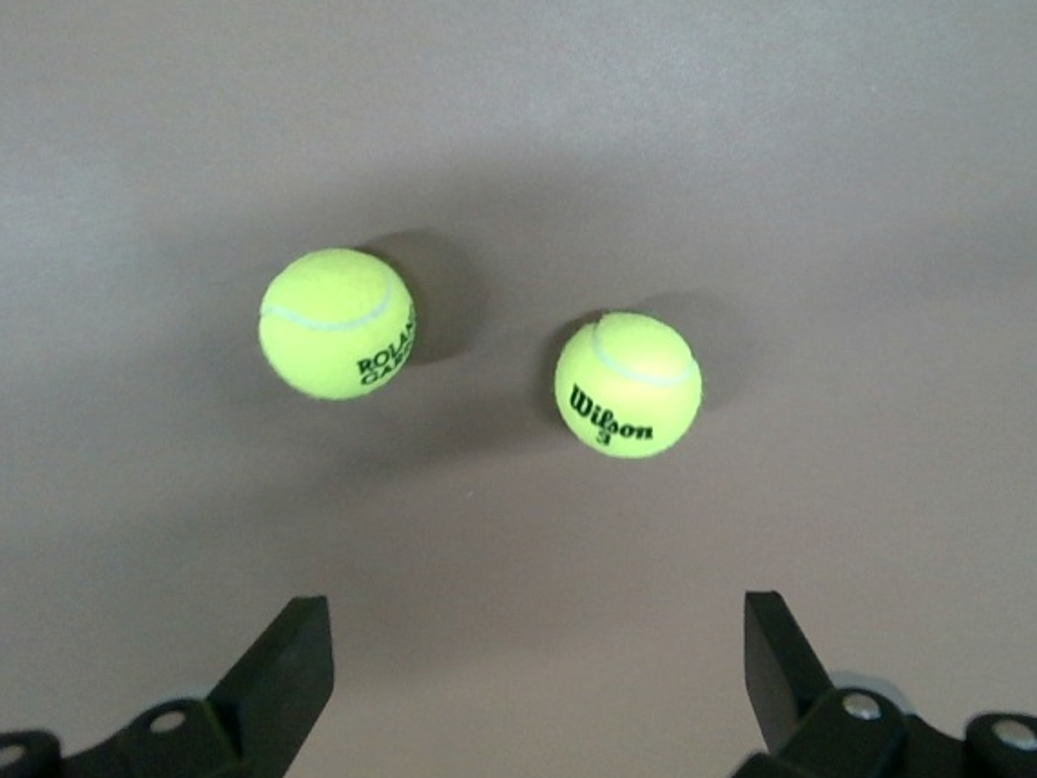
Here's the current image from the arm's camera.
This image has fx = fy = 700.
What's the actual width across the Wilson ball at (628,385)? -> roughly 2.7 in
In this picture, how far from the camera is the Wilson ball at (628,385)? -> The depth is 11.9 in.
